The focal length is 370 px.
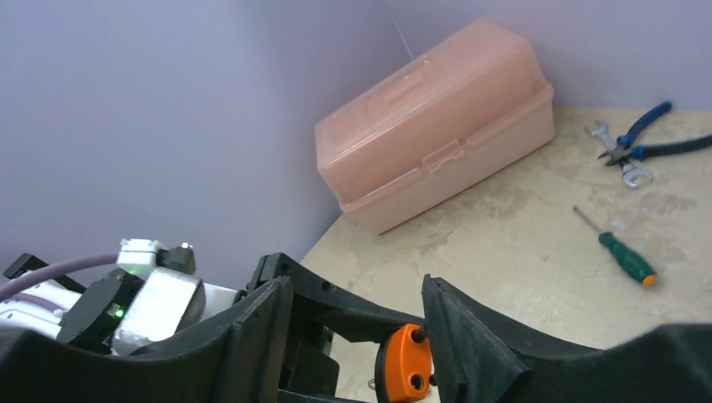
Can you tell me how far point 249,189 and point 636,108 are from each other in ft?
2.437

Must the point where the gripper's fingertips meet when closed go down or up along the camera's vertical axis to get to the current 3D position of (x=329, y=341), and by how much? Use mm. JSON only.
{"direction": "down", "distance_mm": 78}

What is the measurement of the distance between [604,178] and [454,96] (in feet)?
0.885

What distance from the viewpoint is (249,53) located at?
0.709 metres

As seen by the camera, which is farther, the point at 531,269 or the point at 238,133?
the point at 238,133

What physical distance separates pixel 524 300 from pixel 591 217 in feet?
0.543

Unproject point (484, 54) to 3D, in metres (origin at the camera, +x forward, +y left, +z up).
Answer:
(0.588, -0.197, 0.245)

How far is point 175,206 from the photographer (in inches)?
27.50

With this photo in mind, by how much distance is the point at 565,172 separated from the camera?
0.620 m

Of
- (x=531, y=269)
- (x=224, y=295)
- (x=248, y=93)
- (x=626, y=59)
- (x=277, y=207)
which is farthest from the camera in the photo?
(x=277, y=207)

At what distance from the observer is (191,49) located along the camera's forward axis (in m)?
0.649

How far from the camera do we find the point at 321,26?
77.8cm

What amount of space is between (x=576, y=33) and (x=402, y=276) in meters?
0.510

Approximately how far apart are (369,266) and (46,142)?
0.578 m

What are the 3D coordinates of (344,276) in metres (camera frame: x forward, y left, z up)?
(0.743, 0.036, -0.143)

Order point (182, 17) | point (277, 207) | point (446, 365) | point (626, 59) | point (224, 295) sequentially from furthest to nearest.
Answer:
1. point (277, 207)
2. point (182, 17)
3. point (626, 59)
4. point (224, 295)
5. point (446, 365)

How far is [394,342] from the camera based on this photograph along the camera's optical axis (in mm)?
226

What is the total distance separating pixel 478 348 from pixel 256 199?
765 millimetres

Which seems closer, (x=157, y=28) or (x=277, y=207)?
(x=157, y=28)

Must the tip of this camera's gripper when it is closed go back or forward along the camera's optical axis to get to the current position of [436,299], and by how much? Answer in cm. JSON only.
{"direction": "back", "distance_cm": 4.1}

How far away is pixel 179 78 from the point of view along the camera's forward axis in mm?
649

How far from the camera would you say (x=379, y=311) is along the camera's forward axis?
0.245m

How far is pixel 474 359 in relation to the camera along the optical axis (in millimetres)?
69

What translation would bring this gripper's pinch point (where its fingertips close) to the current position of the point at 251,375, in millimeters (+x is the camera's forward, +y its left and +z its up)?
(-70, 22, -10)

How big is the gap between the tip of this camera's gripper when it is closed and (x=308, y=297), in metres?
0.099

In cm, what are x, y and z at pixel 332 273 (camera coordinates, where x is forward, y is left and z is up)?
(77.0, 6.3, -14.1)

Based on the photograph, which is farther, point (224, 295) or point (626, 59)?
point (626, 59)
